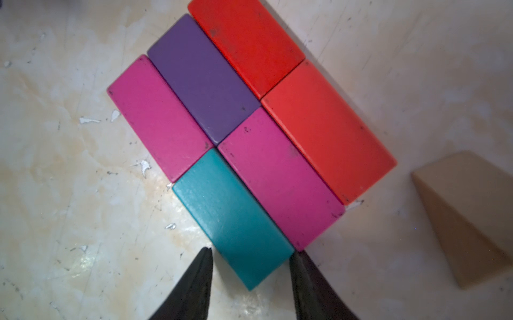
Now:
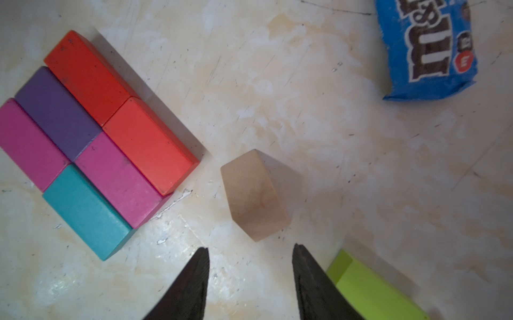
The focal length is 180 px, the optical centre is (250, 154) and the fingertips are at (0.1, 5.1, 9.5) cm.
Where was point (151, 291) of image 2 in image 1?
out of view
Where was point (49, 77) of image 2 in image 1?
[193, 27]
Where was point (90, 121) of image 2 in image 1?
[245, 90]
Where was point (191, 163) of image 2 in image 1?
[389, 163]
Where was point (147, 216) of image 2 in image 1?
[317, 234]
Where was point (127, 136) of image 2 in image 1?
[298, 114]
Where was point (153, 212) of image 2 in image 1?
[325, 229]
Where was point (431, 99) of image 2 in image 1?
out of view
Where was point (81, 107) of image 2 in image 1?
[233, 71]
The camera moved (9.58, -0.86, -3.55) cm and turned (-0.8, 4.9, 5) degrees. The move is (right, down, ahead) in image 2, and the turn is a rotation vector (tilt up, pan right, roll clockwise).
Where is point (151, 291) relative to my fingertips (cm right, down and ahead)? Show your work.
In image 1: out of view, so can't triangulate
Depth by eye ≈ 13.5 cm
Right of the camera ≈ -7.4 cm
Down from the camera ≈ 9.7 cm
From the fingertips = (right, down, depth) − fingertips = (-7.4, 9.7, 13.5) − (0.1, 5.1, 9.5) = (-7.5, 4.6, 4.0) cm
If I closed now, would that point be between the fingertips? no
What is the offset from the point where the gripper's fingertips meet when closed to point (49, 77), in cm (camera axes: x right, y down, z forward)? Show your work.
In image 1: (193, 27)
Lens distortion: small
Corrected for the turn = (193, 27) rotated by (0.8, -4.9, -5) degrees = (163, 25)
Shift in x = 163 − 49 = 114 px
Pixels from centre = 163 − 250 = -87 px
Depth = (focal length × move right − pixels from centre × move ahead) / shift = (180 × 9.58 − (-87) × (-3.55)) / 114 = (1724.4 − 308.85) / 114 = 1415.55 / 114 = 12.4 cm
Right of the camera ≈ -13.9 cm
Down from the camera ≈ -4.9 cm
From the fingertips = (right, down, depth) − fingertips = (-13.9, -4.9, 12.4) − (0.1, 5.1, 9.5) = (-14.0, -10.0, 2.9) cm
If I closed now, would that point be between the fingertips? no
